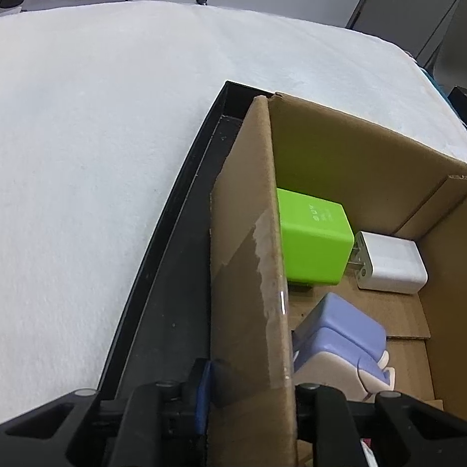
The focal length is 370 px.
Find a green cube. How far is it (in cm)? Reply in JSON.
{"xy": [317, 232], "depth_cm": 18.5}
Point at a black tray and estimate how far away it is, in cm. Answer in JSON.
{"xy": [164, 325], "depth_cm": 20.0}
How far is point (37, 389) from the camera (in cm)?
16.6
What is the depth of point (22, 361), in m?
0.170
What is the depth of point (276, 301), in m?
0.107
